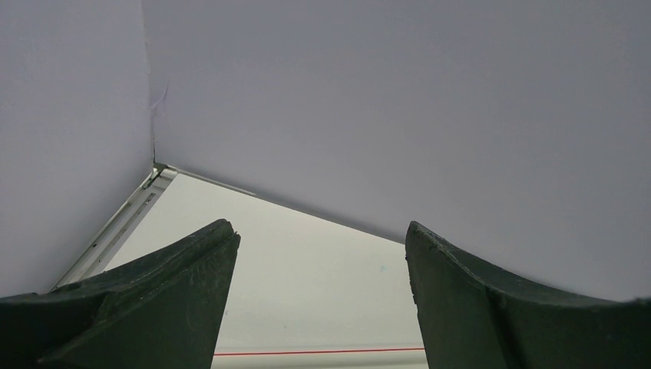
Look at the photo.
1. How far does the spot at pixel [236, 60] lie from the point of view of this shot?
Close to 50.4 cm.
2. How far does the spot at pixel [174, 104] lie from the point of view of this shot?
Close to 57.9 cm.
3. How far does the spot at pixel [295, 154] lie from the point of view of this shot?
Close to 60.6 cm.
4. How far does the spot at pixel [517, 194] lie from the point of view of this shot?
Close to 58.5 cm.
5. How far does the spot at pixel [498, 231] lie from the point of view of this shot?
Close to 65.2 cm.
